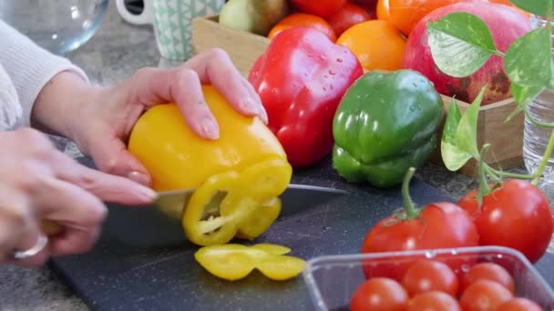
**Question:** Along the viewing direction, how far away is the red bell pepper near x=304, y=89 in m? Roughly is fine. Return JSON.
**Answer:** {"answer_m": 0.91}

**Question:** Can you estimate how far the red bell pepper near x=304, y=89 is from the wooden crate near x=487, y=114 in m? Roughly is fine. Return JSON.
**Answer:** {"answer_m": 0.13}

**Question:** Quick one: depth of the wooden crate in m? Roughly is fine. Return JSON.
**Answer:** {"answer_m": 0.89}

